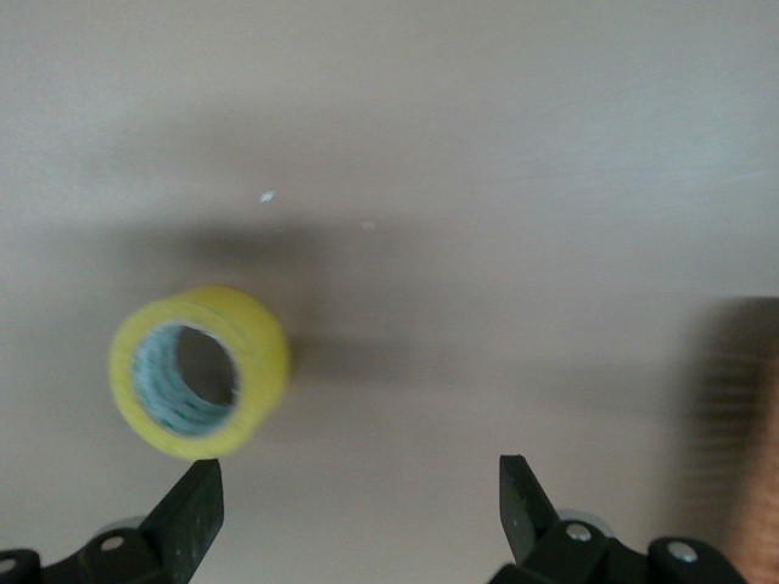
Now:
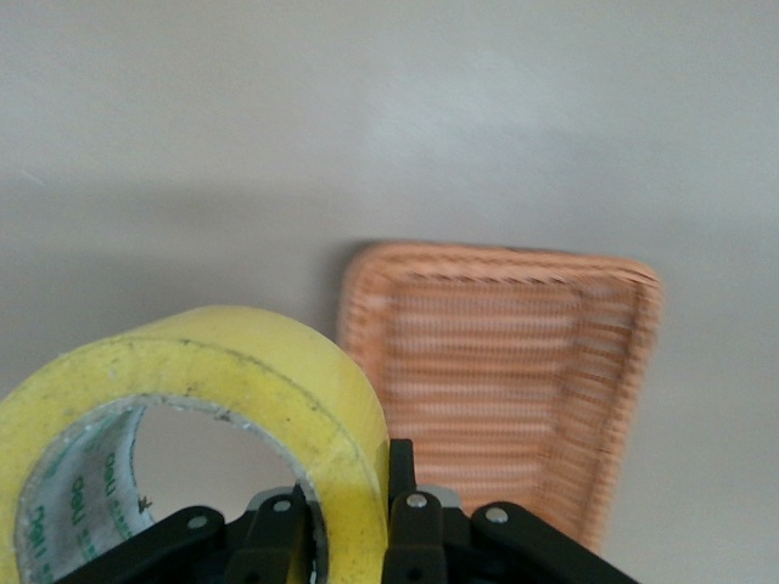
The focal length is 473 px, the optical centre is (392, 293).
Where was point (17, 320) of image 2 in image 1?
[325, 379]
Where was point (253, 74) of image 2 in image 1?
[628, 92]
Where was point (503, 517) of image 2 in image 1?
on the gripper
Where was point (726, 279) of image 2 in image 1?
out of view
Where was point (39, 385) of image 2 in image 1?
moved
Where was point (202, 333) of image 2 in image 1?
moved
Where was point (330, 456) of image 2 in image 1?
moved
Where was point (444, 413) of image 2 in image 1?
out of view
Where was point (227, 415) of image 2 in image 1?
moved
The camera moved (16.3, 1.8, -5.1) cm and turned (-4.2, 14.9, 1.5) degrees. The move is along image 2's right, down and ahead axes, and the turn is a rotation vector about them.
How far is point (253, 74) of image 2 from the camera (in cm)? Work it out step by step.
Match in image 1: (628, 92)
Lens distortion: small
Without the rotation = (628, 92) rotated by (4.2, -14.9, -1.5) degrees = (489, 65)
Parallax in x = 489 − 253 = 236 px
Pixels from centre = 489 − 392 = 97 px
Depth = (focal length × move right − pixels from centre × move ahead) / parallax = (473 × 16.3 − 97 × (-5.1)) / 236 = (7709.9 − (-494.7)) / 236 = 8204.6 / 236 = 34.8 cm
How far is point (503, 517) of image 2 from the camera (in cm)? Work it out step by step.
Match in image 1: it moves with the camera, so can't triangulate
Depth by eye ≈ 10.7 cm
